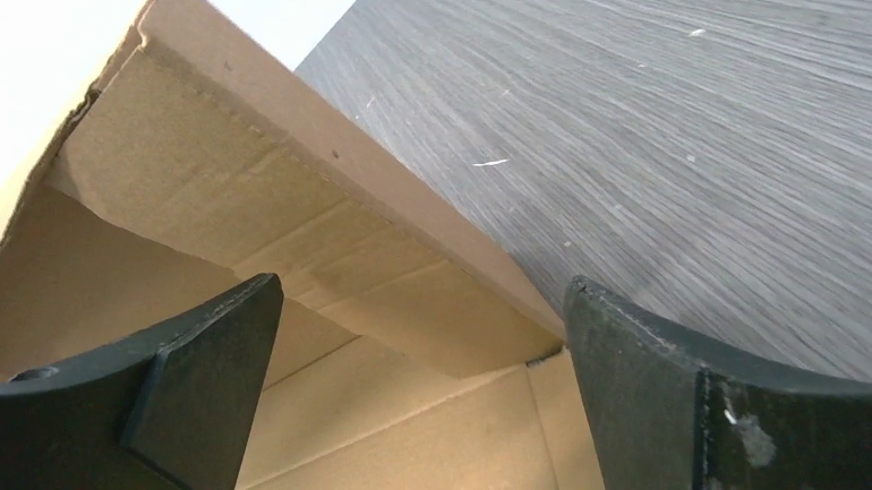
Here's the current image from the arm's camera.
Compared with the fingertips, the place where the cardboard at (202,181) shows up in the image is higher.
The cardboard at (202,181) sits 67 millimeters from the gripper's fingertips.
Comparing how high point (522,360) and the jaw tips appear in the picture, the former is lower.
